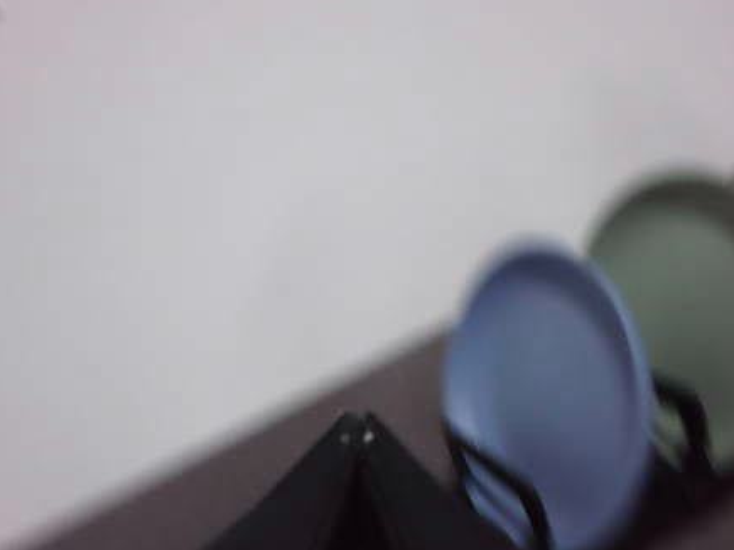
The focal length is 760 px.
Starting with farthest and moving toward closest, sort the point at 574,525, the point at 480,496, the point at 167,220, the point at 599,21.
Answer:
the point at 599,21
the point at 167,220
the point at 480,496
the point at 574,525

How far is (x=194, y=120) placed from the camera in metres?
0.710

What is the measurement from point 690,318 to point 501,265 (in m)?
0.131

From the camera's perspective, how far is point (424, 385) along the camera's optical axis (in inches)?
29.11

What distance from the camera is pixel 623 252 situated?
56.2cm

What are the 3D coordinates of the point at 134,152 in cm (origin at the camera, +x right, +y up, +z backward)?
(-21.1, 11.1, -69.4)

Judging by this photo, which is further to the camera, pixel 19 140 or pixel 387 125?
pixel 387 125

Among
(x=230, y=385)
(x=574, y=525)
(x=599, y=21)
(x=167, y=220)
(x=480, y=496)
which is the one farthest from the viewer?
(x=599, y=21)

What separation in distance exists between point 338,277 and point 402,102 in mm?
193

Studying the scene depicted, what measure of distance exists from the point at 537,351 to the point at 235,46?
412mm

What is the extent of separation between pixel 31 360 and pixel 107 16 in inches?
12.29

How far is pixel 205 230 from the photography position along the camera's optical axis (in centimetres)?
73.2

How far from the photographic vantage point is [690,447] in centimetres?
46.7

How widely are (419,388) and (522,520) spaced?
27.7 centimetres

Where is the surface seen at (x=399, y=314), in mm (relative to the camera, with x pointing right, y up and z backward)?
(35, -44, -837)

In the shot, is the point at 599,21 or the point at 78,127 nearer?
the point at 78,127

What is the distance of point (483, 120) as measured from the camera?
0.833 metres

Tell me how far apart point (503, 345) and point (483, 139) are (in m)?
0.371

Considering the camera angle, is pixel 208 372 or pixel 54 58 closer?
pixel 54 58

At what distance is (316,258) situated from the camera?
0.784 metres

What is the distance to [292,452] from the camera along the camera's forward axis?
0.703 metres

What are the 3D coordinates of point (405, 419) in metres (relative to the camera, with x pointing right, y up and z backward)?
(0.035, -0.131, -0.693)

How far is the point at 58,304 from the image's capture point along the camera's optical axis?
69.1 centimetres
